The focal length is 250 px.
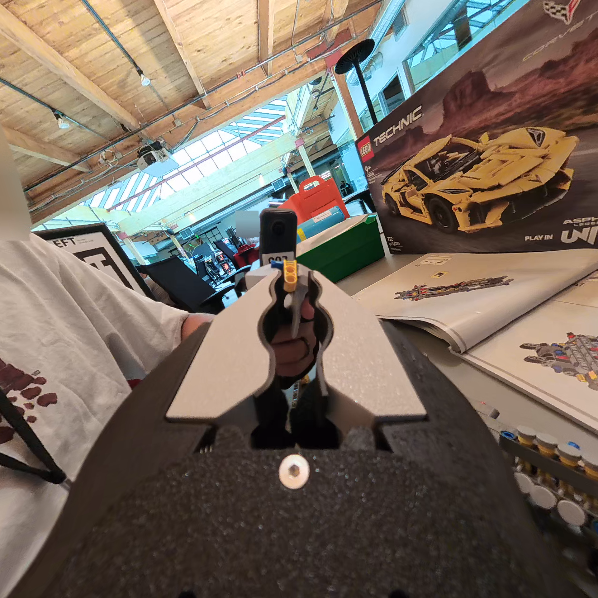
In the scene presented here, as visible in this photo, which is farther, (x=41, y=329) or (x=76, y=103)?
(x=76, y=103)

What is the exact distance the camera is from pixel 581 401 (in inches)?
6.39

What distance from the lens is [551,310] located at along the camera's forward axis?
0.235 metres

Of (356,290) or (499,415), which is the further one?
(356,290)

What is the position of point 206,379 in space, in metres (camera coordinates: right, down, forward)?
(-0.027, 0.024, 0.073)

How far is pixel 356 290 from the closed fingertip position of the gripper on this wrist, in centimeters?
37.8

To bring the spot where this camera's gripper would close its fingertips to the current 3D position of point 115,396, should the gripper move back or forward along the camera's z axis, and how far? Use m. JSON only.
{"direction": "forward", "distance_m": 0.183}

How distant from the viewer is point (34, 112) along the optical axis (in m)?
3.202

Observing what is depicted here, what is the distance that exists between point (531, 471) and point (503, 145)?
35.6 centimetres

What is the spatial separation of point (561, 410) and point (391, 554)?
0.659 ft

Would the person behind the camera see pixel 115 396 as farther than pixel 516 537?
Yes

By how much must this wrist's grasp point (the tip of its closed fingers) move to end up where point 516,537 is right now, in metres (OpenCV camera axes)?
(0.039, 0.057, -0.108)

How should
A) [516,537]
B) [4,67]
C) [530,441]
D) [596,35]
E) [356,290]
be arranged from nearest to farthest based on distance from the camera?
[516,537]
[530,441]
[596,35]
[356,290]
[4,67]

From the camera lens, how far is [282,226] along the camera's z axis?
297 millimetres

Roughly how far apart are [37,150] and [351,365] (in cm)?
536.0

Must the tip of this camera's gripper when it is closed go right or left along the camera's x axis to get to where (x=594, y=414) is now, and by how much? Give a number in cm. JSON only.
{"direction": "right", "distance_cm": 18.2}

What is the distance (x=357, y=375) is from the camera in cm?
7.4

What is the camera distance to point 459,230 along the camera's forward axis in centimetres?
41.7

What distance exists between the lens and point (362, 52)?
2.394m

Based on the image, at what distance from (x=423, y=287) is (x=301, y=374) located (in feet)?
0.815

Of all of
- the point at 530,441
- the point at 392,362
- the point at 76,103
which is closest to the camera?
the point at 392,362

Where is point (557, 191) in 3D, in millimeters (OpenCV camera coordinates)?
(295, -123, 287)

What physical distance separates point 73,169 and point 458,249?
5997 mm

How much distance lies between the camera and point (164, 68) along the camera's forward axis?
140.31 inches

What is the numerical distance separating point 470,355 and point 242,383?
24.0 cm

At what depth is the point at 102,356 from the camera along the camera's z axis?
0.337 meters

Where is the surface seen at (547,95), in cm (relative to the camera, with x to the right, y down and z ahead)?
(25.5, -20.9, 25.8)
